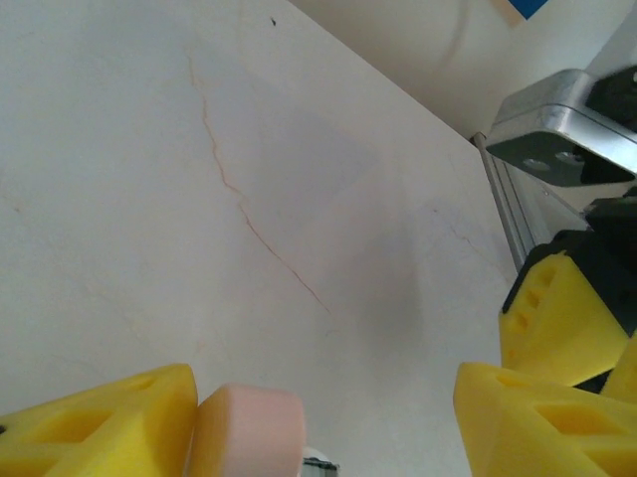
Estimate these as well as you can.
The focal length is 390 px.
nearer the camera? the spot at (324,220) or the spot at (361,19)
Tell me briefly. That would be the spot at (324,220).
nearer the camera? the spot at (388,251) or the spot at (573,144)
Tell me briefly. That would be the spot at (573,144).
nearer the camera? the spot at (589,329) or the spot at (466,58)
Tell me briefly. That would be the spot at (589,329).
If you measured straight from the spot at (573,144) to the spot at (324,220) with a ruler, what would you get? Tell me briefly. Around 5.5 inches.
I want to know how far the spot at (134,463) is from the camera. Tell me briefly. About 2.6 inches from the camera.
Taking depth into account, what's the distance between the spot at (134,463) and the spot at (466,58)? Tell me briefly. Best guess: 20.5 inches.
